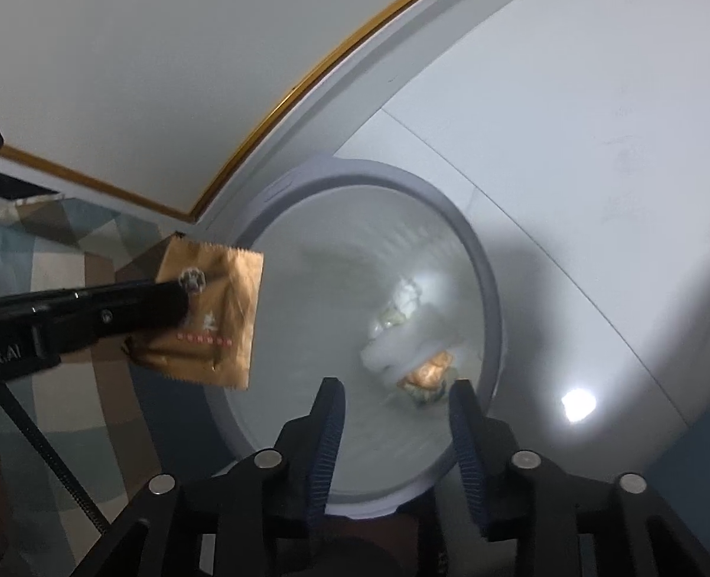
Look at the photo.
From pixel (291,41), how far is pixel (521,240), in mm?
About 333 mm.
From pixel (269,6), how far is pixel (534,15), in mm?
About 371 mm.
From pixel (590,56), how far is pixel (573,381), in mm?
About 407 mm.
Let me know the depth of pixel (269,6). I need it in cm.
About 27.9 cm.
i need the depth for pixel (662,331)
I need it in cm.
About 26.3 cm.
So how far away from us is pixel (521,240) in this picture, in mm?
About 354 mm.
